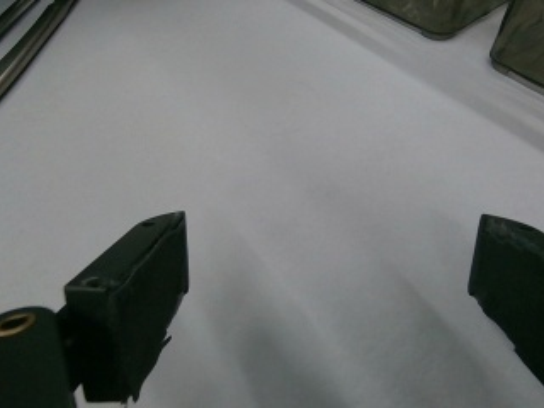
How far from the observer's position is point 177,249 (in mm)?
86

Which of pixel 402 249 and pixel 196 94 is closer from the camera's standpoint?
pixel 402 249

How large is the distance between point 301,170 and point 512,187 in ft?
0.26

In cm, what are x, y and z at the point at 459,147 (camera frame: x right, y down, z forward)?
(7.7, -2.3, 14.7)

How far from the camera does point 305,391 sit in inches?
4.06

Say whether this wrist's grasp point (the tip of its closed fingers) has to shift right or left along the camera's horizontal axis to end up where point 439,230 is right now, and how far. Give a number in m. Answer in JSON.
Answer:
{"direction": "right", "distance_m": 0.044}

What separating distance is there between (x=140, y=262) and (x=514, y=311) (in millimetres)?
74

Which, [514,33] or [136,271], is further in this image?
[514,33]

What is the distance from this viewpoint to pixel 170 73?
7.91 inches

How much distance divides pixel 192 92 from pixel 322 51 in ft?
0.23

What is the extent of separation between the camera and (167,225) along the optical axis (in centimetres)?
8.5

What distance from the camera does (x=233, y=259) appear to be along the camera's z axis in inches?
5.15

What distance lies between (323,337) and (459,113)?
11.4 centimetres

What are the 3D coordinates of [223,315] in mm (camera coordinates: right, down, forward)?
(-15, 36, 119)

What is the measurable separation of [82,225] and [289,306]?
8.9 centimetres

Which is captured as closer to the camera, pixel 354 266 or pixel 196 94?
pixel 354 266

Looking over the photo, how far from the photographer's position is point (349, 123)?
0.16m

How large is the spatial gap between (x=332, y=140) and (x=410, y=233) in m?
0.05

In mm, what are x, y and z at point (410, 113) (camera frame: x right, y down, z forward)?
(62, -41, 161)

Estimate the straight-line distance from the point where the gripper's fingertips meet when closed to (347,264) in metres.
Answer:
0.02

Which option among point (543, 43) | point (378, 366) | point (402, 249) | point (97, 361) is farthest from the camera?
point (543, 43)

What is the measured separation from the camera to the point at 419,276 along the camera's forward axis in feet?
0.39

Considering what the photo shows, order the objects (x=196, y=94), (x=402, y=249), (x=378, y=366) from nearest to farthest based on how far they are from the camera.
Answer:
1. (x=378, y=366)
2. (x=402, y=249)
3. (x=196, y=94)

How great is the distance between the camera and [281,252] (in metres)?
0.13

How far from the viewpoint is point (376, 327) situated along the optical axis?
11.0cm

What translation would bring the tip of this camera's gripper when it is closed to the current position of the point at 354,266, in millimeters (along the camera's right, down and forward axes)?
(13, 14, 11)

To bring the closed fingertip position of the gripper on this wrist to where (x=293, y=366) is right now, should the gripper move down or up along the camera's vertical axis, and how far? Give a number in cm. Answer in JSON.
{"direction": "down", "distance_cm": 4.1}
